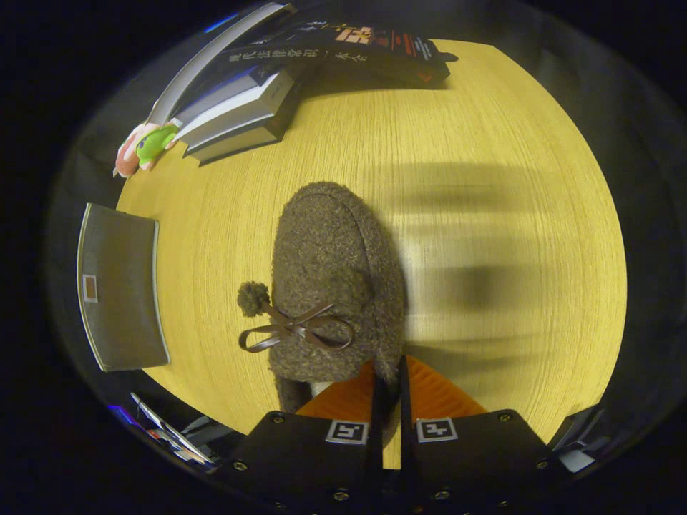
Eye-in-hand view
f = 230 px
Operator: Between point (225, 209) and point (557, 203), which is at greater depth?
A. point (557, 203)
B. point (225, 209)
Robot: B.
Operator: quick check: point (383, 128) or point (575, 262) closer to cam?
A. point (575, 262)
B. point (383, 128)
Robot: A.
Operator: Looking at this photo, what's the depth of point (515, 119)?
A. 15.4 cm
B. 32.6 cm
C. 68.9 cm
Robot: A.
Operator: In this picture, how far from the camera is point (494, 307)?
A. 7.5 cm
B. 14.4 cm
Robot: B.
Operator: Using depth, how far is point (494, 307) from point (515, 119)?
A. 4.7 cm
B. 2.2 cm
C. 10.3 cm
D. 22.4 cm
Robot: D.
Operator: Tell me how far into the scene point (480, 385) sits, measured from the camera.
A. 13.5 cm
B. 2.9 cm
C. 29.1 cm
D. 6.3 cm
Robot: A.
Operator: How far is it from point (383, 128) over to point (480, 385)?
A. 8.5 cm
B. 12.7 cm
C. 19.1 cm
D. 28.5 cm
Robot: D.
